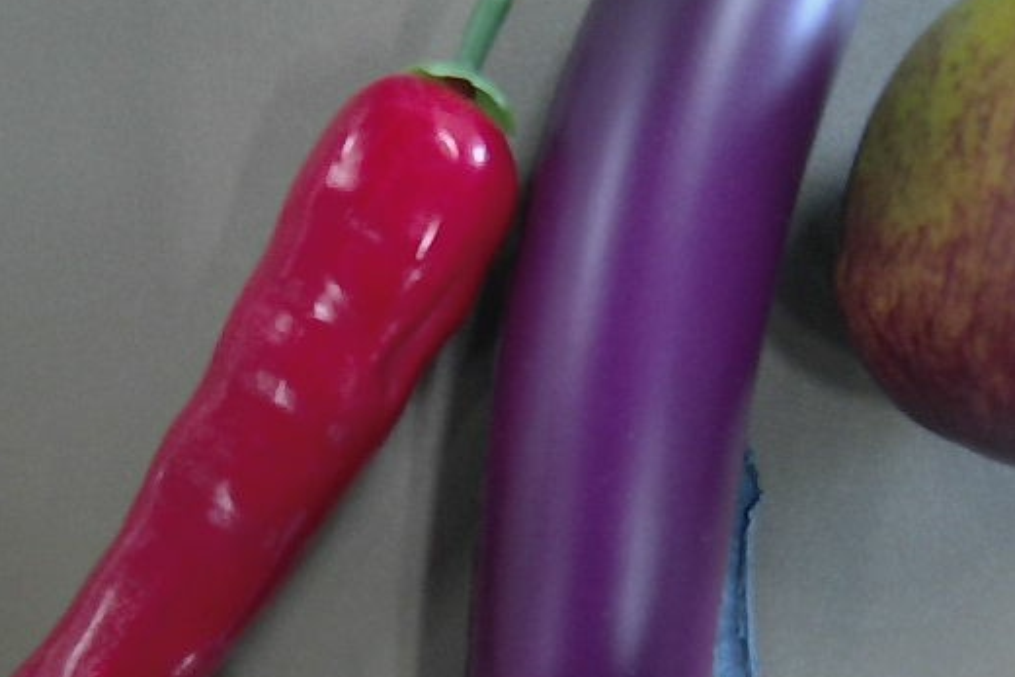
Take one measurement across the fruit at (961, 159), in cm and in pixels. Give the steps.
True span ~ 6.4 cm
Opposite edges: (961, 0), (961, 441)
Span in the image = 441 - 0 = 441 px
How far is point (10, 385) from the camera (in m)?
0.16
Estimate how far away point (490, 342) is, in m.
0.17
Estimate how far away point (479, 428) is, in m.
0.17
